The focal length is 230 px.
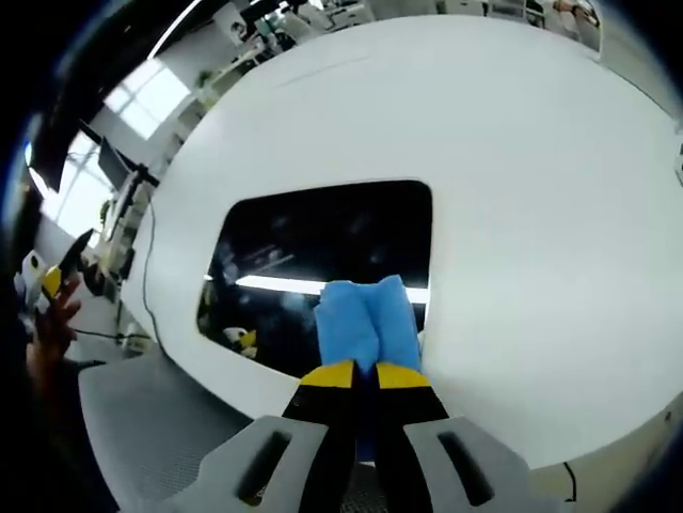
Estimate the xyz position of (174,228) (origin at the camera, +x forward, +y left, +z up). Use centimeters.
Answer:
(31.6, 33.2, 6.2)

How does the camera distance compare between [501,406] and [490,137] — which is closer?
[501,406]

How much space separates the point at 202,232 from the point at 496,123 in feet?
1.25

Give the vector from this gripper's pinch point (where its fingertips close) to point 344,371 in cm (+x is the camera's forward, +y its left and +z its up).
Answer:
(-3.4, 1.6, 0.6)

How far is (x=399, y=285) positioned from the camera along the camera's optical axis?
122 mm

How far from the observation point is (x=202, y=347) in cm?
18.7

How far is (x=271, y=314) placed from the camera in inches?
6.54

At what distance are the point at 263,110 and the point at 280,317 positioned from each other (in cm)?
42.6

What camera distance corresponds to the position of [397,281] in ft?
0.41

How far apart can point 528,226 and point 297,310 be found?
18.1 centimetres

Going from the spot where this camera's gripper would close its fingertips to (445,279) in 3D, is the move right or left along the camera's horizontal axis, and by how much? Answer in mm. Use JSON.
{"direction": "right", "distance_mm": 47}

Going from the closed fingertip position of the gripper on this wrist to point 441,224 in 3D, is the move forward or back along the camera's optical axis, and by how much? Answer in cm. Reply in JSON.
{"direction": "forward", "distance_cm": 2.0}

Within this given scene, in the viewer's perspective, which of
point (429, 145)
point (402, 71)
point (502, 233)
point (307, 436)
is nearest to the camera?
point (307, 436)

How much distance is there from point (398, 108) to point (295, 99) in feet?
0.74

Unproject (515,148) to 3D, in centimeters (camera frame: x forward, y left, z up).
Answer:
(14.6, -14.8, 10.4)

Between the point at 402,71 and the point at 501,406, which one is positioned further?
the point at 402,71

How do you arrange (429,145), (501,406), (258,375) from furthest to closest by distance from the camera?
(429,145) → (258,375) → (501,406)

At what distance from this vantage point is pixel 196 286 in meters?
0.22

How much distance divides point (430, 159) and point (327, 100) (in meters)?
0.21

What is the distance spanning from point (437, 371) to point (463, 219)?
0.10m

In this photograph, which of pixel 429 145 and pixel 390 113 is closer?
pixel 429 145

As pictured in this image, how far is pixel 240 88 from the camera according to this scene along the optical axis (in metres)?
0.62

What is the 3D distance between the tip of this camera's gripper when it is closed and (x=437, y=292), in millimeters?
55

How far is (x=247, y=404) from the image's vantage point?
0.484 ft

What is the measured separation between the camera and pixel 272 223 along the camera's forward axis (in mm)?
202

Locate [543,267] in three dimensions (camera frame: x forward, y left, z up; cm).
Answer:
(11.1, -12.7, -0.4)

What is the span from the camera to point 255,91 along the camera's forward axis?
1.567 ft
